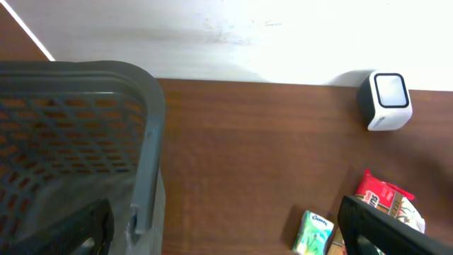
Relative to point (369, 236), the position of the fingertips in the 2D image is higher.
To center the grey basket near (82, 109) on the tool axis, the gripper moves 17.5 centimetres to the left and 2.9 centimetres down.
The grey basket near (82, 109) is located 25.8 centimetres from the end effector's fingertips.
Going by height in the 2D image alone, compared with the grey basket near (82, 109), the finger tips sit lower.
